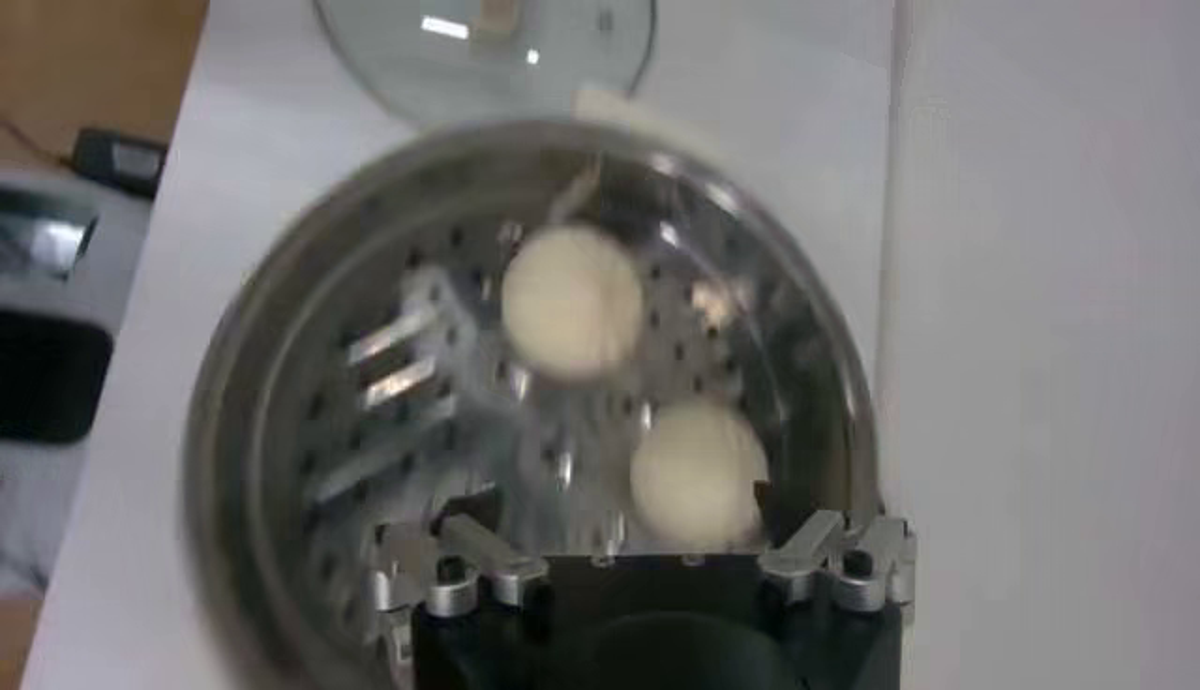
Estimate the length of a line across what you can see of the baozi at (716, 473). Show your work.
Physical span ≈ 7.0 cm
Endpoints: (630, 473), (767, 473)
Span in the image = 767 - 630 = 137 px
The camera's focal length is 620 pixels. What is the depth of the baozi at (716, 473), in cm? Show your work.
Distance = focal length · physical span / span in the image = 620 · 7.0 / 137 = 31.7 cm
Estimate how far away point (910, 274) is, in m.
0.566
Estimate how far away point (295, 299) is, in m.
0.277
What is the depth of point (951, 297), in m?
0.568
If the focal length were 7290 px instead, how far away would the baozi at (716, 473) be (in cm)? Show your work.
Distance = focal length · physical span / span in the image = 7290 · 7.0 / 137 = 372.5 cm
